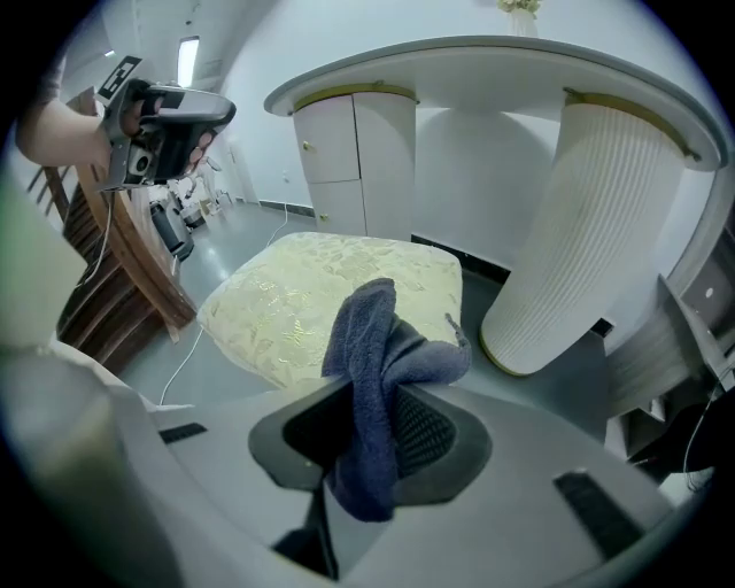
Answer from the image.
How much distance separates the camera from the seat at (301, 308)?
A) 0.18 m
B) 0.38 m
C) 0.26 m
D) 0.12 m
Answer: A
How much distance separates the camera from the spot at (323, 348)?
A) 0.15 m
B) 0.27 m
Answer: A
How much distance separates the camera from the spot at (275, 255)?
A) 0.26 m
B) 0.47 m
Answer: A
How much distance separates the camera from the spot at (510, 191)?
A) 0.13 m
B) 0.26 m
C) 0.06 m
D) 0.53 m
Answer: D
How much distance separates the camera from the spot at (493, 148)?
A) 0.47 m
B) 0.25 m
Answer: A
How much distance separates the camera from the spot at (407, 346)?
A) 0.33 m
B) 0.05 m
C) 0.10 m
D) 0.18 m
Answer: C
